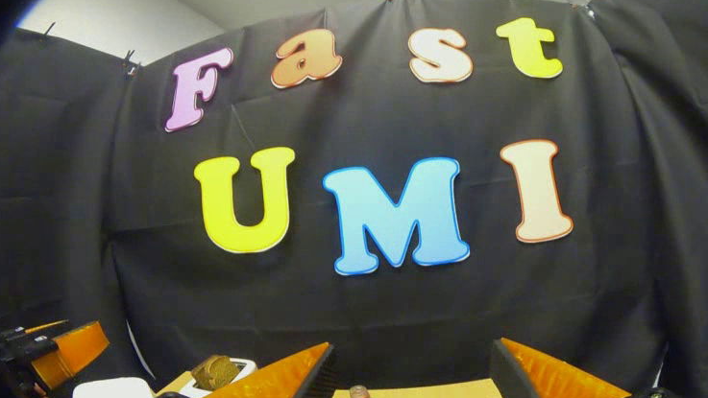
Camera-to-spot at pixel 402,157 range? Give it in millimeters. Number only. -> 786
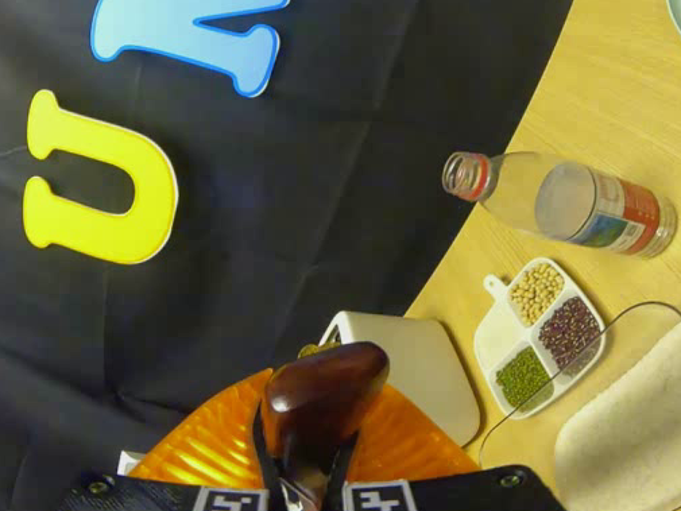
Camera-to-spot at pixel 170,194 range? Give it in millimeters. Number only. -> 644
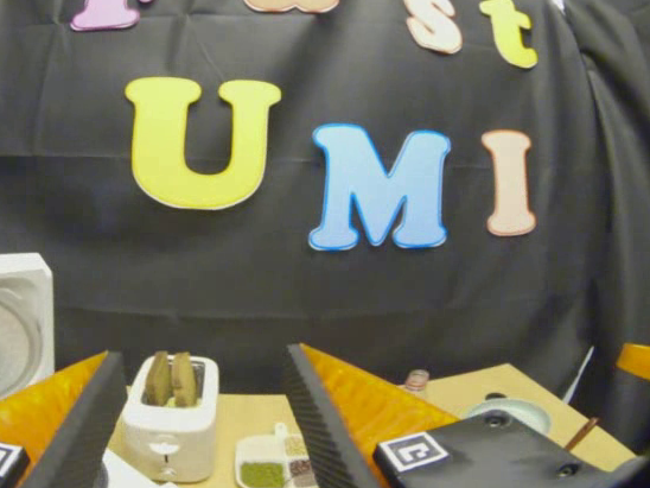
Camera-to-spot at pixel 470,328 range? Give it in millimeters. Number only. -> 1005
